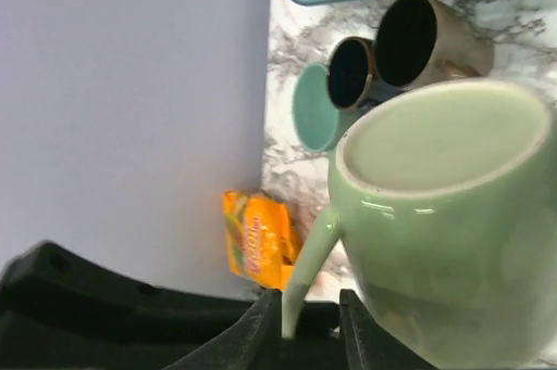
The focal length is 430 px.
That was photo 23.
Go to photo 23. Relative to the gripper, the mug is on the right.
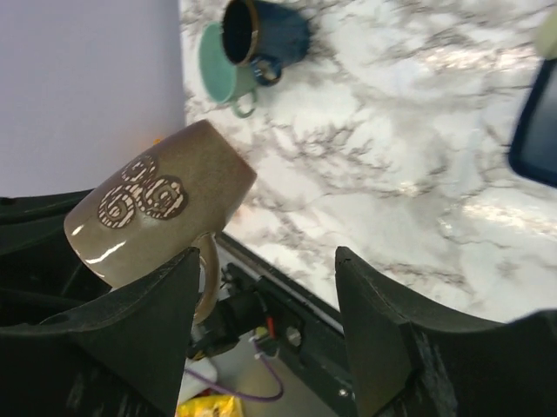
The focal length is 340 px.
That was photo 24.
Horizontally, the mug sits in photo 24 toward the left.
